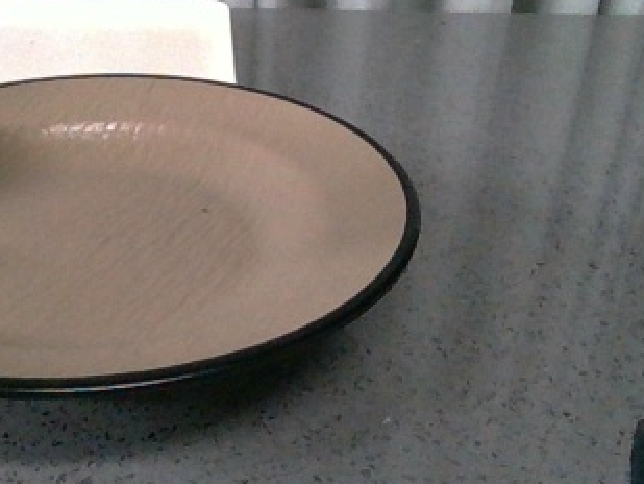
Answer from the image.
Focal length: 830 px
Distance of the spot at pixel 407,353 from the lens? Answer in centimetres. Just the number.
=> 29.2
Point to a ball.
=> No ball visible.
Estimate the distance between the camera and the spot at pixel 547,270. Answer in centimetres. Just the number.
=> 35.1
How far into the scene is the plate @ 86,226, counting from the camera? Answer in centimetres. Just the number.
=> 31.2
